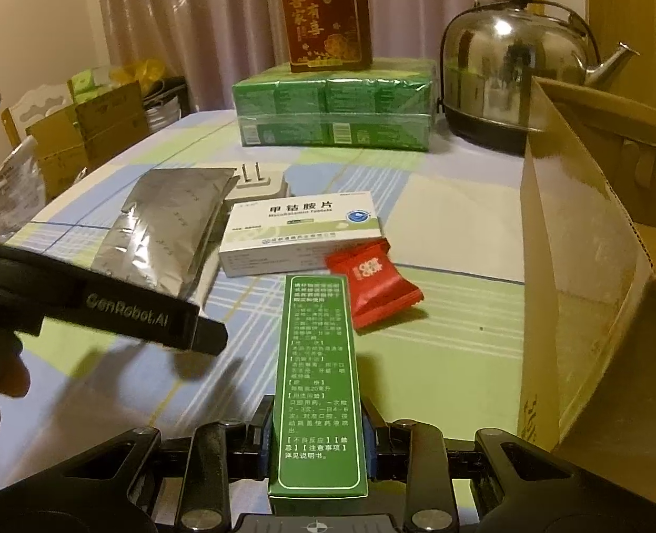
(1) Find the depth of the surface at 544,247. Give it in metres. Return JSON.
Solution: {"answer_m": 0.196}
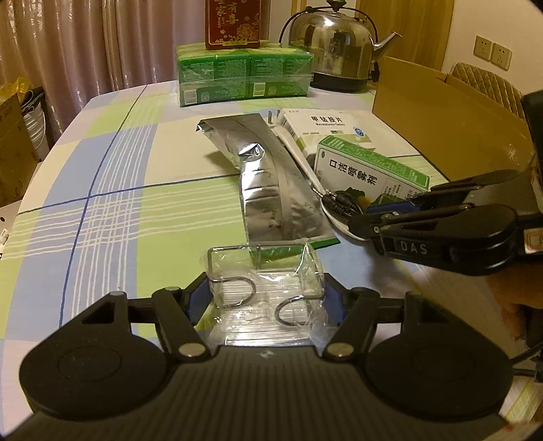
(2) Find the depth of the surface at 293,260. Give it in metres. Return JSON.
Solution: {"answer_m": 0.164}
